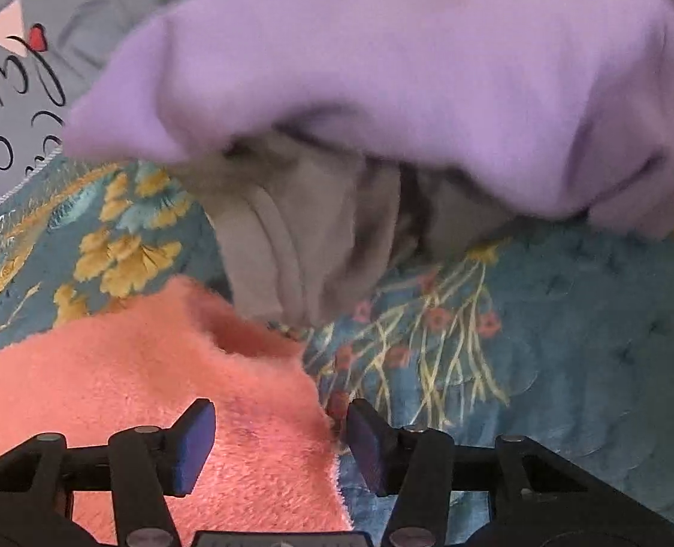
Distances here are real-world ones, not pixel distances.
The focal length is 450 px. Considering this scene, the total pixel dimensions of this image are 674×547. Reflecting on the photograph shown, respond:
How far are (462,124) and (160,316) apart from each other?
0.183 m

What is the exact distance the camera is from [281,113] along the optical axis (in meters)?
0.143

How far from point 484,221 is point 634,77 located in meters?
0.089

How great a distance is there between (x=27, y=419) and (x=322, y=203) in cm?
23.1

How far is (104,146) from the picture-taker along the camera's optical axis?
19.4 centimetres

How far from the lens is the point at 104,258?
302mm

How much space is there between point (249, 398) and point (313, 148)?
0.339 feet

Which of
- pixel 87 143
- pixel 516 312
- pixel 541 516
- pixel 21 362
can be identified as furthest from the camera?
pixel 21 362

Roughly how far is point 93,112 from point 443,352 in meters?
0.194

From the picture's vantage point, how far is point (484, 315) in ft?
0.574

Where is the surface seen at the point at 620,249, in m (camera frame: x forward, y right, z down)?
(0.170, 0.128, -0.013)

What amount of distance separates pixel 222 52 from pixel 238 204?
0.203ft

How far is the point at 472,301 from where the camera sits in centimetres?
18.0

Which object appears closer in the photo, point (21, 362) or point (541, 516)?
point (541, 516)

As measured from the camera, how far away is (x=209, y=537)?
0.052m

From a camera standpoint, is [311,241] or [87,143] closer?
[311,241]

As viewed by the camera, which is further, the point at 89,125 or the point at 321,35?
the point at 89,125

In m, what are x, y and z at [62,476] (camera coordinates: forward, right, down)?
(0.064, -0.050, 0.037)

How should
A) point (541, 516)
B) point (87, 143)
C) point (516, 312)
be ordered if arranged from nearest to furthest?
point (541, 516)
point (516, 312)
point (87, 143)

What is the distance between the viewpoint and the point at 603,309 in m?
0.158

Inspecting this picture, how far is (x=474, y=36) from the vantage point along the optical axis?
0.125 m

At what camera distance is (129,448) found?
0.253ft

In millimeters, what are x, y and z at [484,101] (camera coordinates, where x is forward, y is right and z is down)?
(130, 48, -55)
